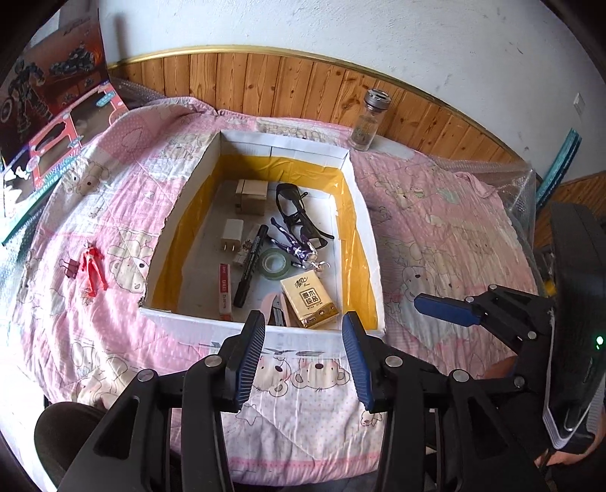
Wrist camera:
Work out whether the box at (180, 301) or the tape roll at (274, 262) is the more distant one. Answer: tape roll
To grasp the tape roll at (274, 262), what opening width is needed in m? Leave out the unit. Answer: 0.049
